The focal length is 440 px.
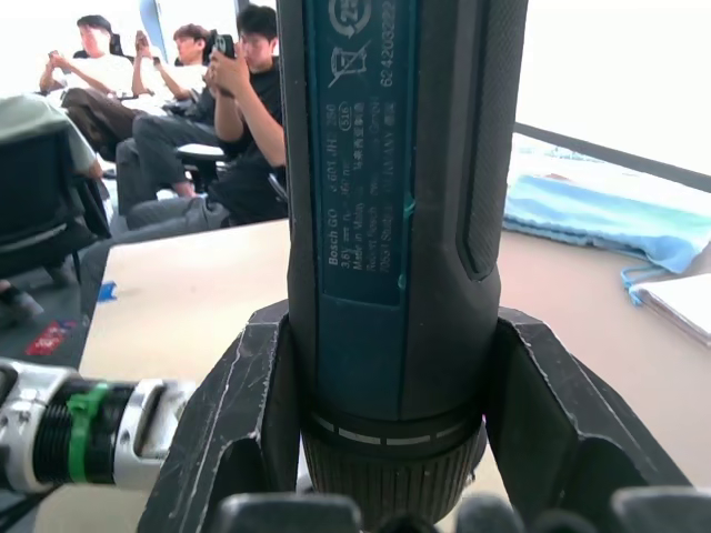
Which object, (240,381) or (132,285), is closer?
(240,381)

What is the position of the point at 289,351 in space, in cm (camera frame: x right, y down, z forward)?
(-1.2, 1.6, 7.7)

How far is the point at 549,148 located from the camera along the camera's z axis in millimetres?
1001

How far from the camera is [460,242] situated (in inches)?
2.48

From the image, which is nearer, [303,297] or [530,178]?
[303,297]

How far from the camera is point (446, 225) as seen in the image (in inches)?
2.41

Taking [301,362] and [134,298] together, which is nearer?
[301,362]

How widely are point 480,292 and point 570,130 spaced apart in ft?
3.308

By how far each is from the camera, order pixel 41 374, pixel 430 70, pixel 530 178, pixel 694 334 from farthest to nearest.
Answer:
1. pixel 530 178
2. pixel 694 334
3. pixel 41 374
4. pixel 430 70

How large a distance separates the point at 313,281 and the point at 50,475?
0.779 ft

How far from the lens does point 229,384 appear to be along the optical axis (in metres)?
0.064

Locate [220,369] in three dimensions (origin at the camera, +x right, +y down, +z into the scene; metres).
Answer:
(-0.021, 0.017, 0.067)

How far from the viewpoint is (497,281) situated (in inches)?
2.80

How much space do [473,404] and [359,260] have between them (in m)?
0.036

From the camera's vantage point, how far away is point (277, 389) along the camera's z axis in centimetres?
6.6

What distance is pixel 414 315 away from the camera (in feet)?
0.215

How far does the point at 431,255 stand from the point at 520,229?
609mm

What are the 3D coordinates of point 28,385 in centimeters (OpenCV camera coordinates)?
(-17.5, 6.6, 23.0)

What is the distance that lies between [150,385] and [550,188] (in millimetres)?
693

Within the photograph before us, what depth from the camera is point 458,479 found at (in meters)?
0.084

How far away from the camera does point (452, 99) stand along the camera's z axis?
57mm

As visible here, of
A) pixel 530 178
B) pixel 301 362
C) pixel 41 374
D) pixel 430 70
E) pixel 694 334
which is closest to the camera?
pixel 430 70

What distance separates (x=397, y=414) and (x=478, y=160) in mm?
43
